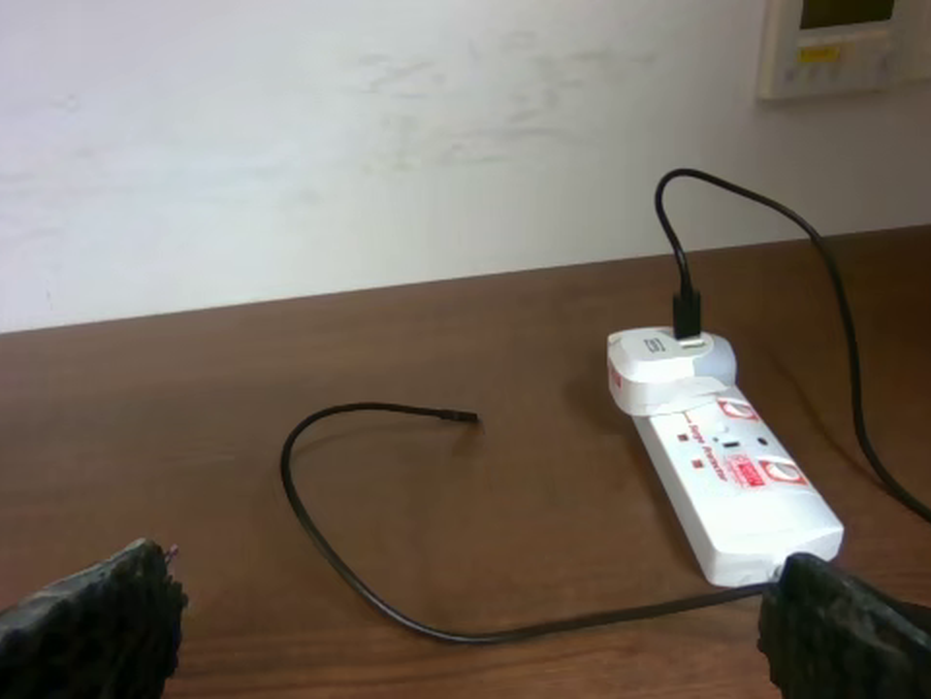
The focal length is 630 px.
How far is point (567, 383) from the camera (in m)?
0.451
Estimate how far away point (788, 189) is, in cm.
61.5
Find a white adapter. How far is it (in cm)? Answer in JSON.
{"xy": [757, 517], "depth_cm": 29.0}
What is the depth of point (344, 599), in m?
0.304
